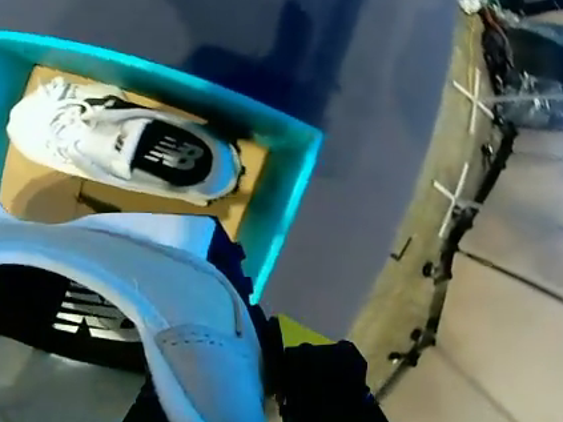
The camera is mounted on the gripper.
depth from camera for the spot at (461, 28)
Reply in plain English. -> It's about 49.0 in away.
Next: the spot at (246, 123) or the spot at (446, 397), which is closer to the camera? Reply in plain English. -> Closer: the spot at (246, 123)
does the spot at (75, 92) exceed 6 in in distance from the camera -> Yes
